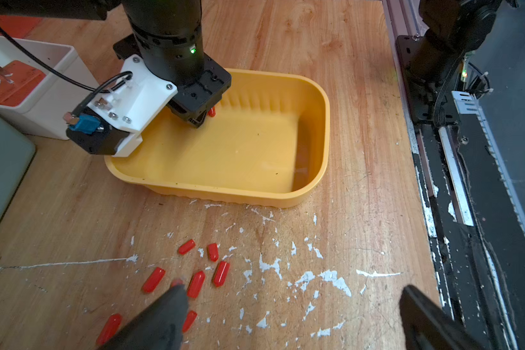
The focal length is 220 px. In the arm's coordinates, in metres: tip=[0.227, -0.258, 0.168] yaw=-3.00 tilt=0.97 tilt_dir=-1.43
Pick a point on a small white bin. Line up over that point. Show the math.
Small white bin: pixel (35, 117)
Going straight down, the gripper lands at: (291, 296)
Error right in the picture: about -0.313 m
Error up in the picture: about 0.182 m
Picture right, in the arm's axes = (cos(yaw), sin(yaw)) = (cos(-3.00), sin(-3.00)) = (-0.990, -0.141)
Picture up, in the arm's axes = (-sin(yaw), cos(yaw)) = (0.141, -0.990)
Move = error right * picture right + error up * picture up = -0.313 * (-0.990, -0.141) + 0.182 * (0.141, -0.990) = (0.336, -0.136) m
New position = tip + move = (0.227, -0.258) + (0.336, -0.136) = (0.563, -0.394) m
Distance to move = sqrt(0.336^2 + (-0.136)^2) = 0.362 m
Lined up before the move (within 0.02 m)? 0.362 >= 0.02, so no
